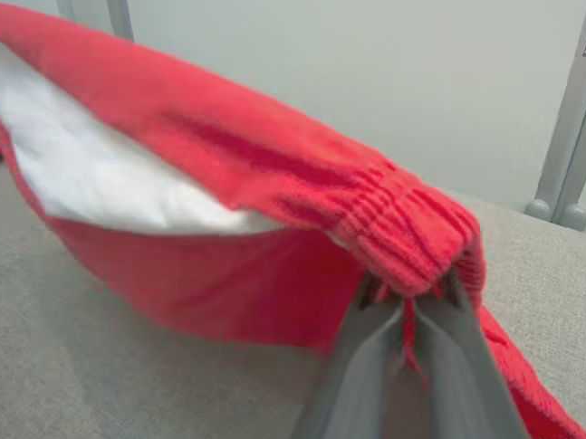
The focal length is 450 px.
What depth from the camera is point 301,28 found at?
75.4 cm

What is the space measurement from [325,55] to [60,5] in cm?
55.0

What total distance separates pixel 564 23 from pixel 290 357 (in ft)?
1.766

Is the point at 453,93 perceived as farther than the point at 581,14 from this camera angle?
Yes

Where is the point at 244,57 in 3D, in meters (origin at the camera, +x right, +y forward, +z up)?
(-0.085, 0.859, 0.301)

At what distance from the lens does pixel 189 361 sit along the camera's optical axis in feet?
0.847

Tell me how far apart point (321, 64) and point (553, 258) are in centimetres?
55.4

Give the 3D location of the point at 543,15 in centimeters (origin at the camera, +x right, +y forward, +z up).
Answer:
(32.1, 51.7, 26.6)

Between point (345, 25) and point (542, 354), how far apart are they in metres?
0.606

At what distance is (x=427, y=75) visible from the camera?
0.652 metres

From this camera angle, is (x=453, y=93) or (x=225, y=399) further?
(x=453, y=93)

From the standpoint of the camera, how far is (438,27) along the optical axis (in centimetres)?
60.9

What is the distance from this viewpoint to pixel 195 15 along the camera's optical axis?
2.916 feet

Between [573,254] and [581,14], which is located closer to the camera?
[573,254]

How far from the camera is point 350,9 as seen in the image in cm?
68.4

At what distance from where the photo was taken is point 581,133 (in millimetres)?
556

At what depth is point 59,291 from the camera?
0.316 meters

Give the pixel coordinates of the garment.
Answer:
(249, 174)
